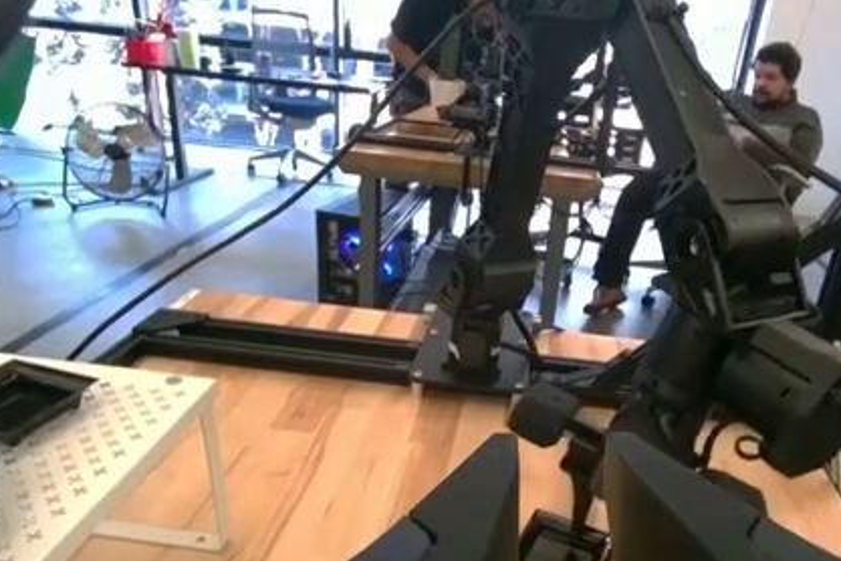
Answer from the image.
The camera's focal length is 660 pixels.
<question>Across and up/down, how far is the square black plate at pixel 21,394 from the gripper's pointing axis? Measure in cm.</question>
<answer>left by 29.2 cm; down by 9.4 cm</answer>
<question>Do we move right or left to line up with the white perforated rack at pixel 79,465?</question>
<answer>left</answer>
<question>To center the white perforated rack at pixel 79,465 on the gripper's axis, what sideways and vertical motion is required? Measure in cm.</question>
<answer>left by 23.2 cm; down by 11.3 cm</answer>
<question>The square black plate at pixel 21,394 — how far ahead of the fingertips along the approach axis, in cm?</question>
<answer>24.6 cm</answer>
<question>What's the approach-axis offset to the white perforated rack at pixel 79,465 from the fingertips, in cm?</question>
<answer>19.8 cm</answer>
